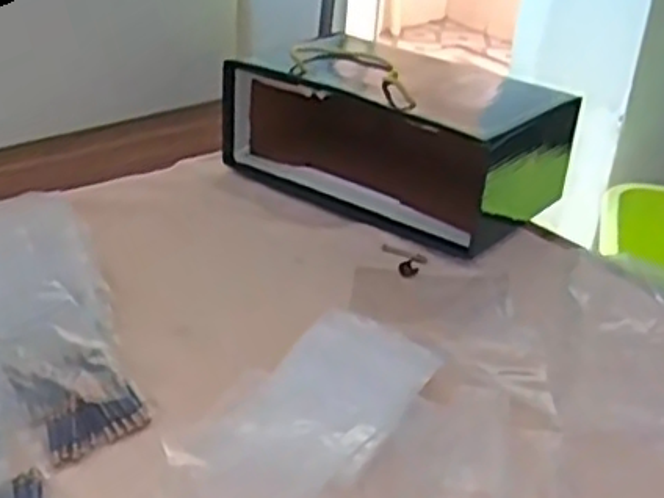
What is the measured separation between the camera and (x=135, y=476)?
1.604 ft

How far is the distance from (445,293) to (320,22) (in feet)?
6.163

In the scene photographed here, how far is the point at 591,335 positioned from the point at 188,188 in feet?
1.231

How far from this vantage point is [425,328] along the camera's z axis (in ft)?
2.035

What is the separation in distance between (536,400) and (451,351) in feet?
0.228

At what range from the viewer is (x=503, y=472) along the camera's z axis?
496 millimetres

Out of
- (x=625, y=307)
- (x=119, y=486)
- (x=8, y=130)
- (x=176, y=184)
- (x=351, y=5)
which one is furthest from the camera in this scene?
(x=351, y=5)

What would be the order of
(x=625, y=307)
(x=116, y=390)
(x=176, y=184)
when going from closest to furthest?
(x=116, y=390)
(x=625, y=307)
(x=176, y=184)

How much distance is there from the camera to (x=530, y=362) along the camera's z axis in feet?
1.929

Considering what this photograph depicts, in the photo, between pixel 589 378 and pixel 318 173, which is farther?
pixel 318 173

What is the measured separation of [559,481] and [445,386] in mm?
87

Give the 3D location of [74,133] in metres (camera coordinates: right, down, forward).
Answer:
(-0.293, -0.131, 1.007)

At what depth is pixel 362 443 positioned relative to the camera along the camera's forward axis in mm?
501

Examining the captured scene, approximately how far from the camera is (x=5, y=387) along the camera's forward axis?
51.2 cm

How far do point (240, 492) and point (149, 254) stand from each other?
9.43 inches

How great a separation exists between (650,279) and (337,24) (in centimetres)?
188.6

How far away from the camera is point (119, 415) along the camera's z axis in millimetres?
525

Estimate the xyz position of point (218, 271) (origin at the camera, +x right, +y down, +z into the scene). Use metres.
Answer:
(-0.085, 0.017, 0.664)

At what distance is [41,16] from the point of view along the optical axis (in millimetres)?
1021

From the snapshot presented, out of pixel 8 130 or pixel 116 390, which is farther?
pixel 8 130

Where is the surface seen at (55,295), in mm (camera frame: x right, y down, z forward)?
(-180, 30, 576)

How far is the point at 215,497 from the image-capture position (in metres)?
0.471
